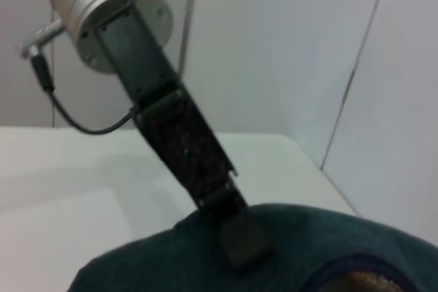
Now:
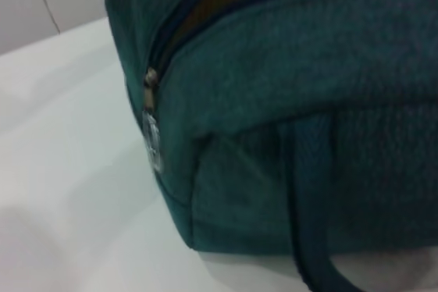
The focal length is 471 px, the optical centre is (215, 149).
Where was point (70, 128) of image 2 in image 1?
out of view
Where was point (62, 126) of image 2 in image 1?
out of view
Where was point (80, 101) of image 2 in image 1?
[20, 232]
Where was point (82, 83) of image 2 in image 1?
[33, 207]
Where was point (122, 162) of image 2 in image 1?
out of view
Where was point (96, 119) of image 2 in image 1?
[27, 265]
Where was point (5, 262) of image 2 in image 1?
out of view
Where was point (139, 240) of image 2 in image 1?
out of view
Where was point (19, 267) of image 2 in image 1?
out of view
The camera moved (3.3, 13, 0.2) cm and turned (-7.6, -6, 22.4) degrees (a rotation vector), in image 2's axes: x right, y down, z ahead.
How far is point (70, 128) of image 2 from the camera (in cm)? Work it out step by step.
Same point in image 1: out of view, so can't triangulate
Depth ≈ 47.0 cm
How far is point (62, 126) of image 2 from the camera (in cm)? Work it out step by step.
Same point in image 1: out of view, so can't triangulate
Depth ≈ 47.5 cm
